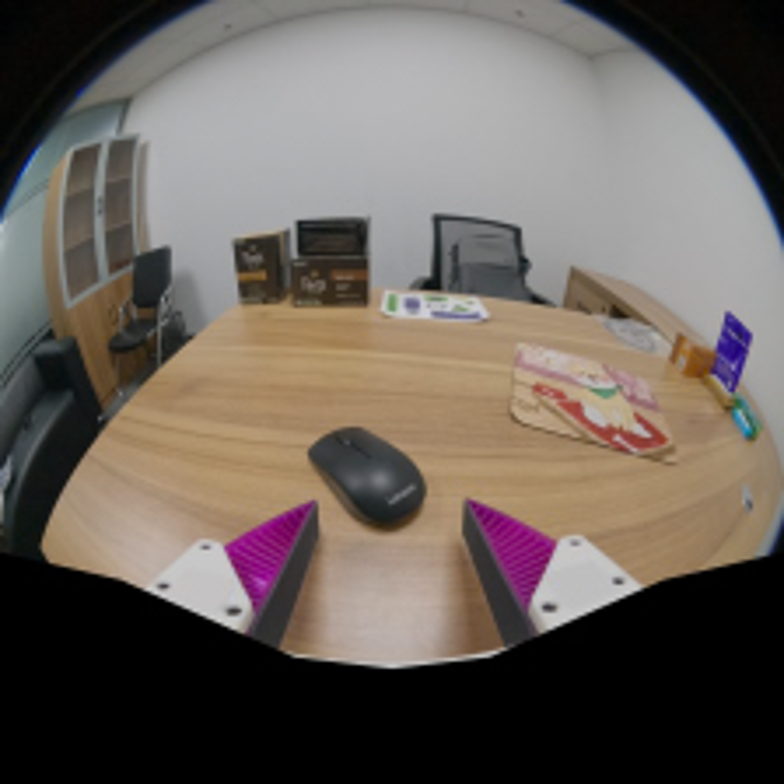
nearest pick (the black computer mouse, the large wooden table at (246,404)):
The black computer mouse
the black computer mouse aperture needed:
6.0 cm
